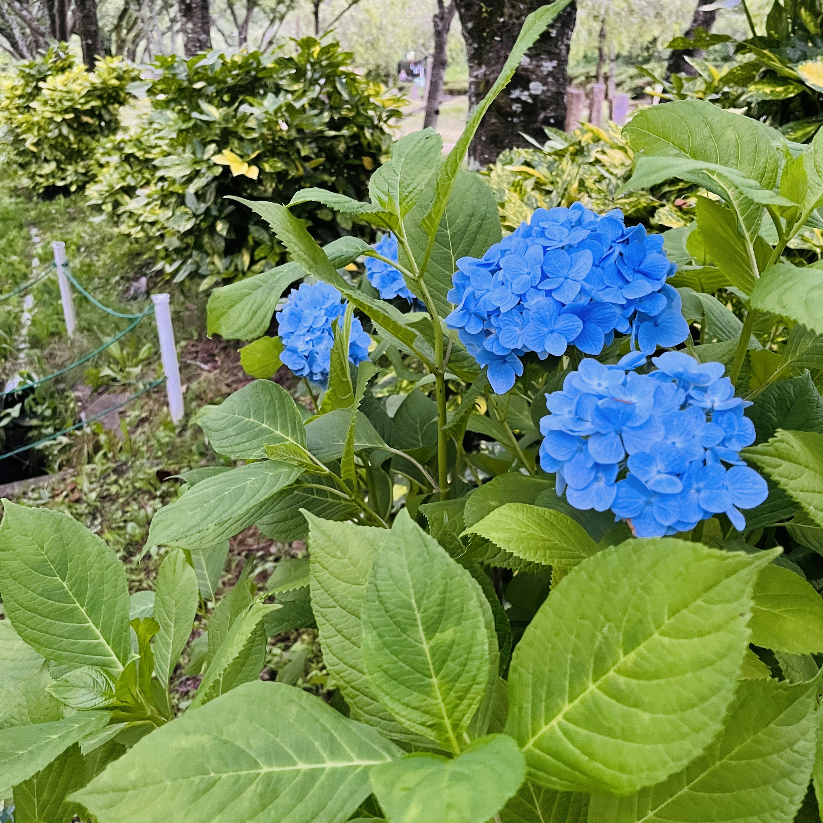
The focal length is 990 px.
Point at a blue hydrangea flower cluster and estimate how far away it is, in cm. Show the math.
Pixel: (565, 290)
Opposite edges: (446, 319), (675, 271)
Apparent span = sqrt((675 - 446)^2 + (319 - 271)^2) = 234 px
Actual span ≈ 18.2 cm
Depth = focal length * actual span / apparent span = 990 * 18.2 / 234 = 77.0 cm
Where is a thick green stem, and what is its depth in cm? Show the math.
Pixel: (439, 359)
Opposite edges: (401, 226), (443, 499)
Apparent span = sqrt((443 - 401)^2 + (499 - 226)^2) = 276 px
Actual span ≈ 23.7 cm
Depth = focal length * actual span / apparent span = 990 * 23.7 / 276 = 85.0 cm
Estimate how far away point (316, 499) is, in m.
0.920
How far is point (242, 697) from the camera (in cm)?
59.3
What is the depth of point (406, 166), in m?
0.817
